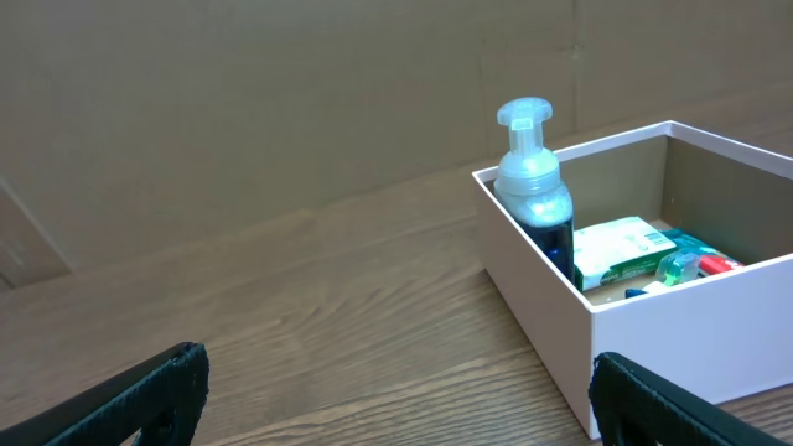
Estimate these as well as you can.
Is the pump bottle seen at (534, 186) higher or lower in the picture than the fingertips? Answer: higher
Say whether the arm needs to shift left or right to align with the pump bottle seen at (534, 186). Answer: right
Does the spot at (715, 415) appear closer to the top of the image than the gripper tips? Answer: no
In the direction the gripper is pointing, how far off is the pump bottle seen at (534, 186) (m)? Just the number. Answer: 0.19
